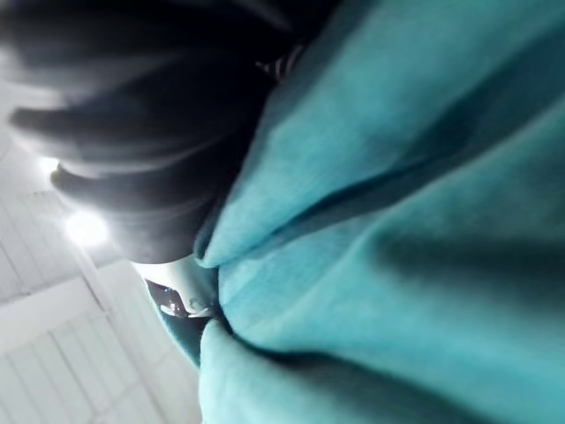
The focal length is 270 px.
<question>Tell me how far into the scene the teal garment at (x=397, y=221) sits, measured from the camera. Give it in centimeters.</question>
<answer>about 5.6 cm</answer>
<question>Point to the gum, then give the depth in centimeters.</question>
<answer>I don't see the gum anywhere in the frame.</answer>
